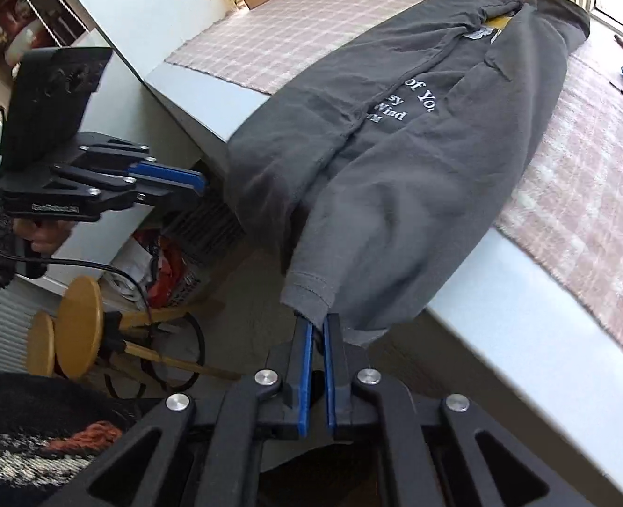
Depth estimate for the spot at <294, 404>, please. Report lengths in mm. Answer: Roughly 70 mm from the viewpoint.
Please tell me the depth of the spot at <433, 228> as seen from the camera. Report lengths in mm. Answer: 143 mm.
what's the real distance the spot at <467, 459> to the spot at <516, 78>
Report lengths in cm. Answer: It comes to 27.9 cm.
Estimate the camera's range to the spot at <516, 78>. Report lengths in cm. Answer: Roughly 17.1 cm from the viewpoint.
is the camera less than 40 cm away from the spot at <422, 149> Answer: yep
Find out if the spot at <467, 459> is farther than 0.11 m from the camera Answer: nope
